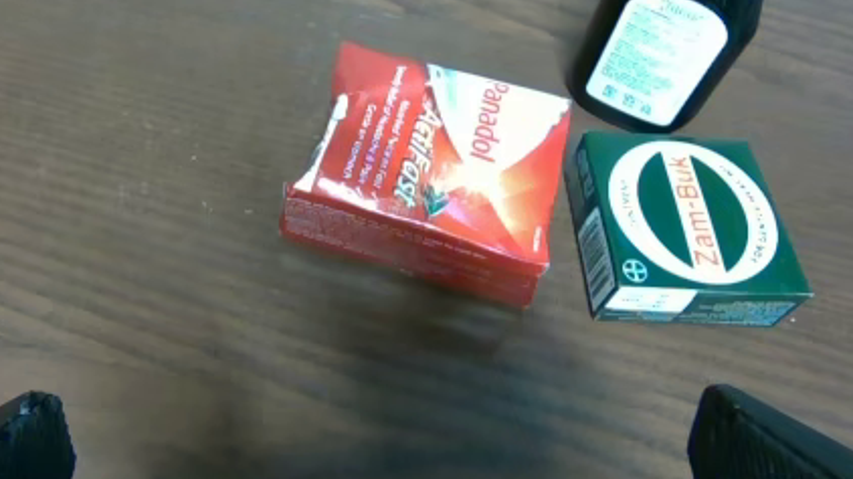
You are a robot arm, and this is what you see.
Q: Do you know how wide the red Panadol box at (425,190) is (millimetres)? Tell me briefly.
A: 76 millimeters, roughly.
Q: At what distance from the camera does the red Panadol box at (425,190) appear (millimetres)? Tell me briefly.
A: Looks like 206 millimeters.
Q: For my lab report, what is the width of the green Zam-Buk box at (686,241) (millimetres)? Tell me briefly.
A: Approximately 67 millimeters.
Q: I'd like to know the distance between the green Zam-Buk box at (686,241) and the red Panadol box at (425,190). Answer in millimetres. Tell me briefly.
A: It's about 86 millimeters.
